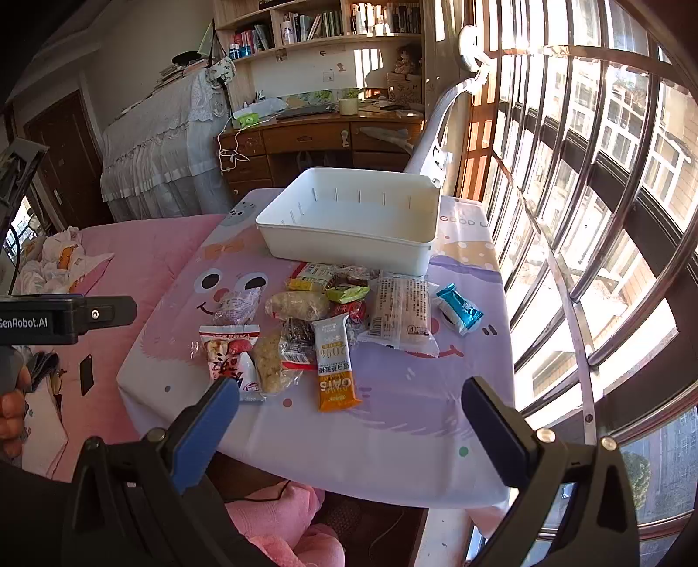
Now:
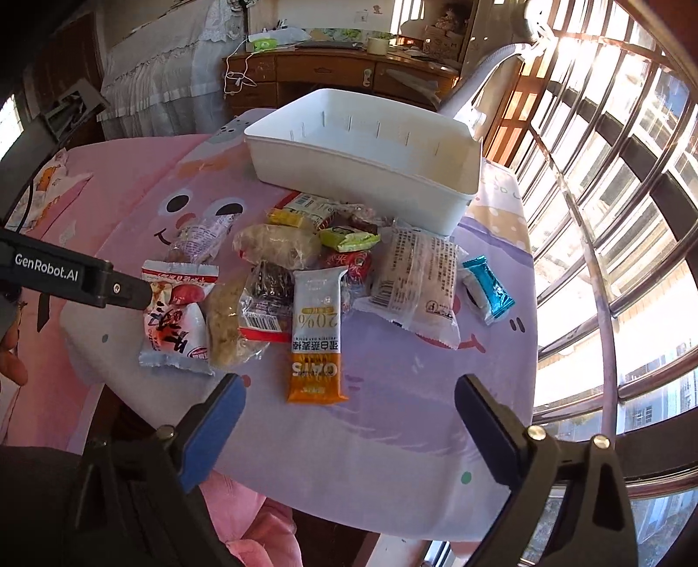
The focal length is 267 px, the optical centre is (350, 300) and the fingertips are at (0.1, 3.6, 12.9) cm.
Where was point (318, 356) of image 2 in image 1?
[337, 375]
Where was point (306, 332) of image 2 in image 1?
[327, 360]
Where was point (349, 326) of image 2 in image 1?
[356, 353]
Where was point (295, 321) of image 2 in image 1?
[318, 355]
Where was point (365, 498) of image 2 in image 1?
[386, 475]
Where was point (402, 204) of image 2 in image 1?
[383, 260]
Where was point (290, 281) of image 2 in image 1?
[310, 329]
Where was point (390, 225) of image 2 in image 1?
[376, 277]
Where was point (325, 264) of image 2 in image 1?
[333, 313]
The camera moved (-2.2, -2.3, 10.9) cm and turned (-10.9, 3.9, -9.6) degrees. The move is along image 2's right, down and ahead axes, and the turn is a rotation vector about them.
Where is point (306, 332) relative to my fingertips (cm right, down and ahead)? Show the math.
Match in image 1: (327, 360)
Lens distortion: small
Without the rotation = (327, 360) rotated by (10.9, -3.9, 9.6) degrees = (304, 303)
Parallax in y = 303 − 332 = -29 px
Pixels from centre = 303 − 300 = 3 px
Depth = (focal length × move down − pixels from centre × move ahead) ÷ parallax = (267 × (-2.3) − 3 × 10.9) ÷ (-29) = (-614.1 − 32.7) ÷ (-29) = -646.8 ÷ (-29) = 22.3 cm
Right of the camera = (x − centre x) × depth ÷ focal length = (306 − 350) × 22.3 ÷ 267 = -3.7 cm
Down from the camera = (y − centre y) × depth ÷ focal length = (332 − 300) × 22.3 ÷ 267 = 2.7 cm
Offset = (right, down, depth) − fingertips = (-3.7, 2.7, 22.3) − (0.1, 3.6, 12.9) = (-3.8, -0.9, 9.4) cm
If I closed now, would that point be between the fingertips? no
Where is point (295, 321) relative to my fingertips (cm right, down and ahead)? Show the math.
Match in image 1: (318, 355)
Lens distortion: small
Without the rotation = (318, 355) rotated by (10.9, -3.9, 9.6) degrees = (296, 296)
Parallax in y = 296 − 321 = -25 px
Pixels from centre = 296 − 300 = -4 px
Depth = (focal length × move down − pixels from centre × move ahead) ÷ parallax = (267 × (-2.3) − (-4) × 10.9) ÷ (-25) = (-614.1 − (-43.6)) ÷ (-25) = -570.5 ÷ (-25) = 22.8 cm
Right of the camera = (x − centre x) × depth ÷ focal length = (295 − 350) × 22.8 ÷ 267 = -4.7 cm
Down from the camera = (y − centre y) × depth ÷ focal length = (321 − 300) × 22.8 ÷ 267 = 1.8 cm
Offset = (right, down, depth) − fingertips = (-4.7, 1.8, 22.8) − (0.1, 3.6, 12.9) = (-4.8, -1.8, 9.9) cm
If I closed now, would that point be between the fingertips? no
